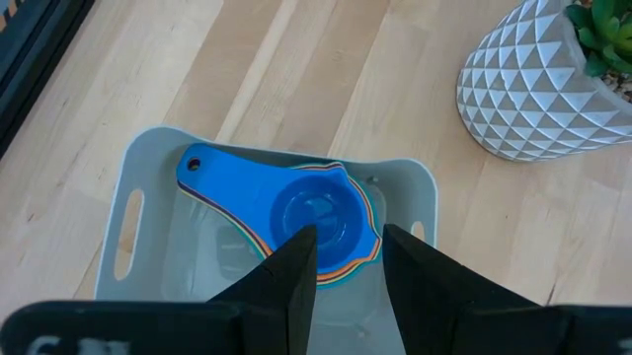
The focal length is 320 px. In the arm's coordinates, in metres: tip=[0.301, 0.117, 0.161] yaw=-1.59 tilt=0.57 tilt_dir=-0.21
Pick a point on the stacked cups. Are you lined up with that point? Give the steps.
Stacked cups: pixel (316, 213)
Spot straight below the gripper: (308, 244)
Gap right in the image ~ 0.001 m
Gap up in the image ~ 0.020 m
Image right, in the arm's axes = (cos(yaw), sin(yaw)) = (cos(-1.59), sin(-1.59)) = (-0.019, -1.000)
Image up, in the arm's axes = (-sin(yaw), cos(yaw)) = (1.000, -0.019)
Move = gap right * image right + gap up * image up = 0.001 * (-0.019, -1.000) + 0.020 * (1.000, -0.019) = (0.020, -0.001) m
New position = tip + move = (0.301, 0.117) + (0.020, -0.001) = (0.321, 0.116) m
Length of the move = sqrt(0.020**2 + (-0.001)**2) = 0.02002 m
Lined up (within 0.02 m)? 0.02002 >= 0.02, so no
